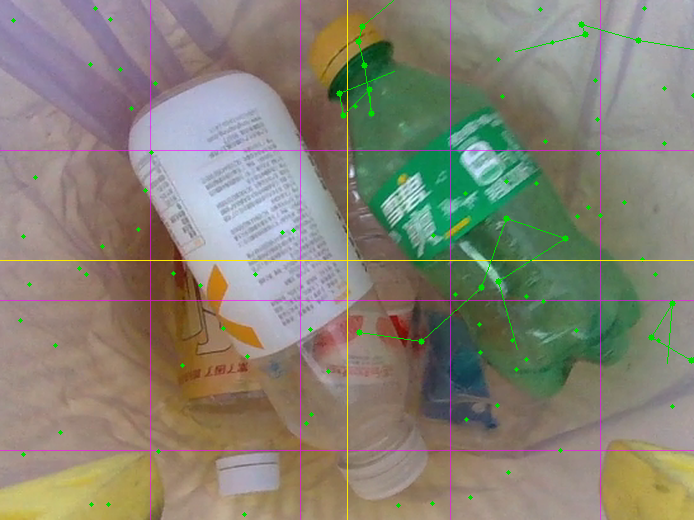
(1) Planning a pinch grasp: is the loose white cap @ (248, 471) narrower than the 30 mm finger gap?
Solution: Yes
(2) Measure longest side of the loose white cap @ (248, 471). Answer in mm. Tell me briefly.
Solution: I make the loose white cap @ (248, 471) about 30 mm.
